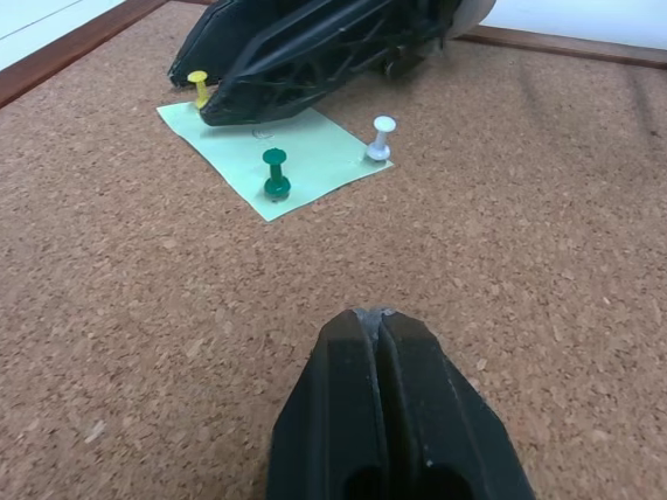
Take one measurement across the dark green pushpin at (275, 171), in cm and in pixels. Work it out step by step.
Physical size ≈ 1.5 cm
Edges: (275, 148), (277, 200)
Size in the image = √((277 - 275)² + (200 - 148)²) = 52 px
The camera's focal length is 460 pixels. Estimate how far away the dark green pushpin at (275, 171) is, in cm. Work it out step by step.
Depth = focal length × physical size / size in the image = 460 × 1.5 / 52 = 13.3 cm
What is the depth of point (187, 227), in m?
0.13
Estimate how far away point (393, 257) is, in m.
0.12
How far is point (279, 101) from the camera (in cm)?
15.8
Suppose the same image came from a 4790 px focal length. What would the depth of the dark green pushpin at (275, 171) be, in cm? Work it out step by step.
Depth = focal length × physical size / size in the image = 4790 × 1.5 / 52 = 138.2 cm
